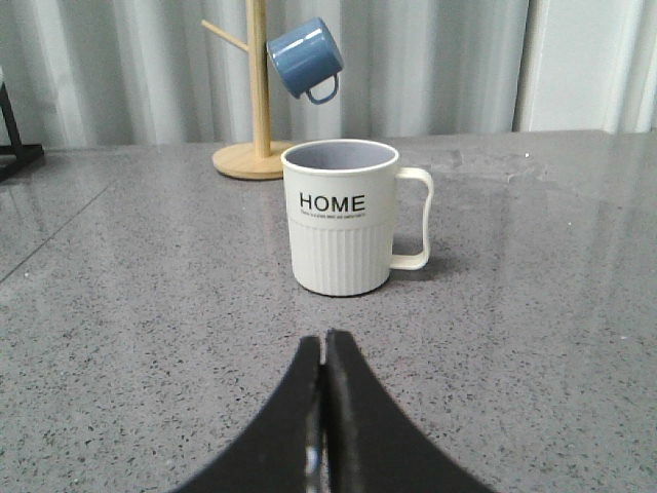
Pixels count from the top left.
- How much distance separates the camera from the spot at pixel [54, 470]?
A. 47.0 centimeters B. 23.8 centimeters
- B. 23.8 centimeters
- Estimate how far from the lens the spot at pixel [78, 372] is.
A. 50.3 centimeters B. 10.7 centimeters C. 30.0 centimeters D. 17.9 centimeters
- C. 30.0 centimeters
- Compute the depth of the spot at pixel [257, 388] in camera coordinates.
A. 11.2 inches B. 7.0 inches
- A. 11.2 inches
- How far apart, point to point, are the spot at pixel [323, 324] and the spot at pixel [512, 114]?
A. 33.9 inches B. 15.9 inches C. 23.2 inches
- C. 23.2 inches
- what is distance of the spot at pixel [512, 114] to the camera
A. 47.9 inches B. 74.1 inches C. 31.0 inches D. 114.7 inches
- C. 31.0 inches
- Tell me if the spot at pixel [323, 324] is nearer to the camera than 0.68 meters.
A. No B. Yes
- B. Yes
